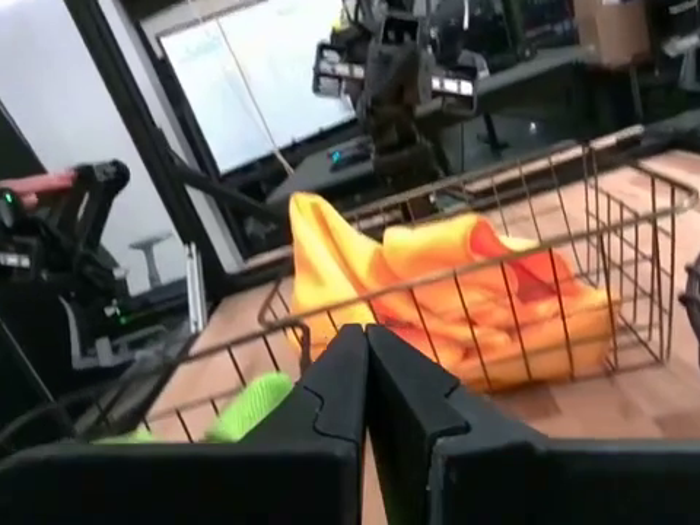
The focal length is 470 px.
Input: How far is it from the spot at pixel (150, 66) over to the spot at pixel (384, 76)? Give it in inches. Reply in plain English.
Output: The 3D distance between the spot at pixel (150, 66) and the spot at pixel (384, 76) comes to 113.1 in.
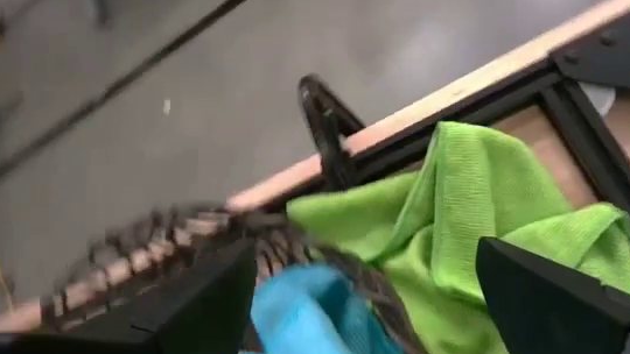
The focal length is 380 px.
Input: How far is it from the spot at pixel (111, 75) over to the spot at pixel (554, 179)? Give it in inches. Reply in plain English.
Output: The 3D distance between the spot at pixel (111, 75) and the spot at pixel (554, 179) comes to 85.1 in.
